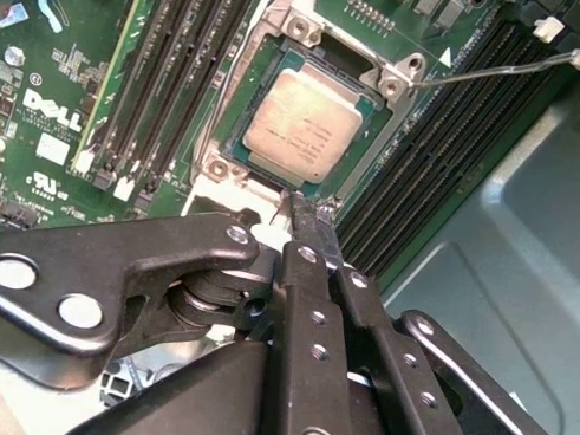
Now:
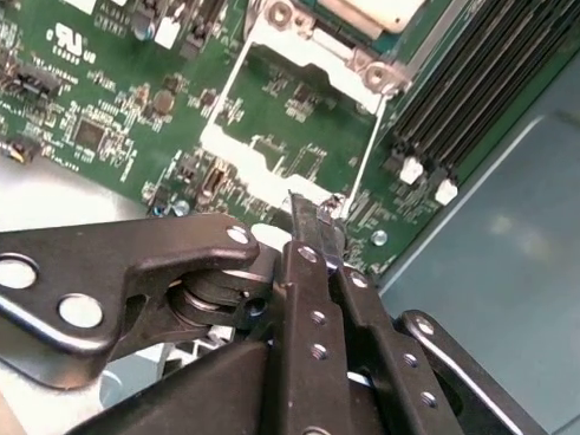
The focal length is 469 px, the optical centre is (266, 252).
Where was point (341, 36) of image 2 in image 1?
[272, 183]
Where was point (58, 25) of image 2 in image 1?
[36, 173]
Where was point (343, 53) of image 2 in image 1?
[273, 197]
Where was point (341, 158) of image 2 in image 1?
hidden
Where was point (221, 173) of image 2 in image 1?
hidden
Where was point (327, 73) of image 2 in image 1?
[259, 215]
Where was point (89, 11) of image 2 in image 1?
[61, 163]
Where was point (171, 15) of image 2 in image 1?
[128, 173]
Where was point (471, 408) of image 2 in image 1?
on the gripper
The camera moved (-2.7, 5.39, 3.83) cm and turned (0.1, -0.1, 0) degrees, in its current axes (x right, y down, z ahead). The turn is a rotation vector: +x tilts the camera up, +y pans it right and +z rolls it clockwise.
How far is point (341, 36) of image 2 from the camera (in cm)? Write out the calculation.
In image 1: (272, 183)
Lens distortion: small
Corrected for the turn = (272, 183) rotated by (-0.1, 0.1, 0) degrees = (273, 184)
Disparity in y = 184 - 36 = 148 px
Pixels from centre = 184 - 252 = -68 px
Depth = (focal length * move down - pixels from centre * move ahead) / disparity = (469 * 5.39 - (-68) * 3.83) / 148 = (2527.91 - (-260.44)) / 148 = 2788.35 / 148 = 18.8 cm
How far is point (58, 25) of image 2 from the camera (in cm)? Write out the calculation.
In image 1: (36, 173)
Lens distortion: small
Corrected for the turn = (36, 173) rotated by (-0.1, 0.1, 0) degrees = (37, 174)
Disparity in y = 174 - 25 = 149 px
Pixels from centre = 174 - 252 = -78 px
Depth = (focal length * move down - pixels from centre * move ahead) / disparity = (469 * 5.39 - (-78) * 3.83) / 149 = (2527.91 - (-298.74)) / 149 = 2826.65 / 149 = 19.0 cm
